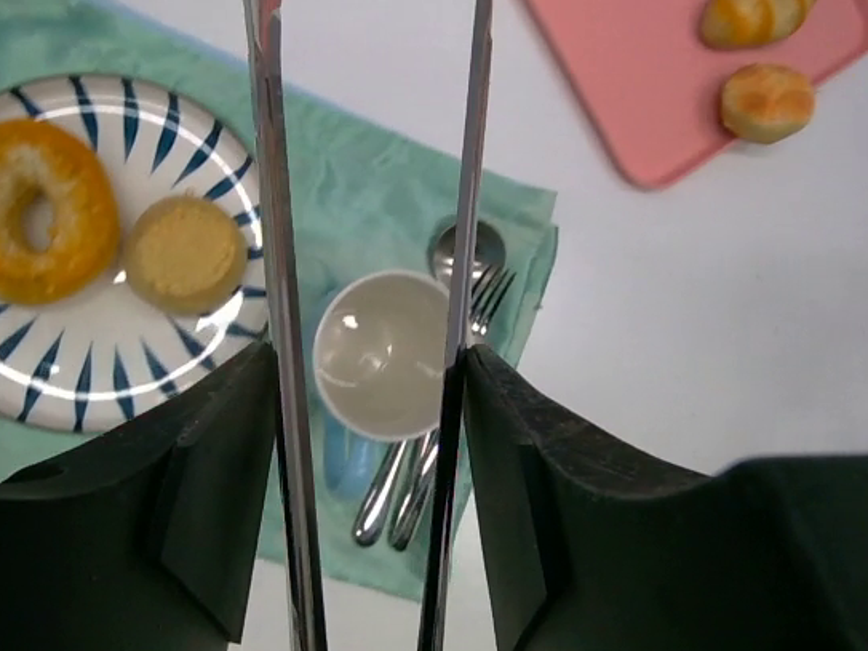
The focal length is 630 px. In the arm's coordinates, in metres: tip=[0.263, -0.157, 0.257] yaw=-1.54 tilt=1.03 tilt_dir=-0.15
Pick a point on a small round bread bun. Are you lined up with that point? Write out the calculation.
Small round bread bun: at (187, 253)
Where the gripper would land if it went straight down: (273, 360)
Offset right in the picture ≈ -0.050 m
Offset up in the picture ≈ 0.057 m
Picture right, in the arm's axes = (cos(yaw), sin(yaw)) = (cos(-1.54), sin(-1.54)) = (0.031, -1.000)
Picture up, in the arm's axes = (-sin(yaw), cos(yaw)) = (1.000, 0.031)
Move = offset right × picture right + offset up × picture up = -0.050 × (0.031, -1.000) + 0.057 × (1.000, 0.031) = (0.055, 0.052) m
Goal = tip + move = (0.263, -0.157) + (0.055, 0.052) = (0.318, -0.105) m
Length of the move = √(0.055² + 0.052²) = 0.076 m
Lined up (within 0.02 m)? 0.076 ≥ 0.02, so no
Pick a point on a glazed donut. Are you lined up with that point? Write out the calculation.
Glazed donut: at (24, 208)
Where the gripper would land if it went straight down: (273, 360)
Offset right in the picture ≈ -0.135 m
Offset up in the picture ≈ 0.079 m
Picture right, in the arm's axes = (cos(yaw), sin(yaw)) = (cos(-1.54), sin(-1.54)) = (0.031, -1.000)
Picture up, in the arm's axes = (-sin(yaw), cos(yaw)) = (1.000, 0.031)
Move = offset right × picture right + offset up × picture up = -0.135 × (0.031, -1.000) + 0.079 × (1.000, 0.031) = (0.075, 0.137) m
Goal = tip + move = (0.263, -0.157) + (0.075, 0.137) = (0.338, -0.020) m
Length of the move = √(0.075² + 0.137²) = 0.156 m
Lined up (within 0.02 m)? 0.156 ≥ 0.02, so no
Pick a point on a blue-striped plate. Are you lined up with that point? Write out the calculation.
Blue-striped plate: at (88, 389)
Where the gripper would land if it went straight down: (273, 360)
Offset right in the picture ≈ -0.103 m
Offset up in the picture ≈ -0.017 m
Picture right, in the arm's axes = (cos(yaw), sin(yaw)) = (cos(-1.54), sin(-1.54)) = (0.031, -1.000)
Picture up, in the arm's axes = (-sin(yaw), cos(yaw)) = (1.000, 0.031)
Move = offset right × picture right + offset up × picture up = -0.103 × (0.031, -1.000) + (-0.017) × (1.000, 0.031) = (-0.020, 0.102) m
Goal = tip + move = (0.263, -0.157) + (-0.020, 0.102) = (0.243, -0.055) m
Length of the move = √((-0.020)² + 0.102²) = 0.104 m
Lined up (within 0.02 m)? 0.104 ≥ 0.02, so no
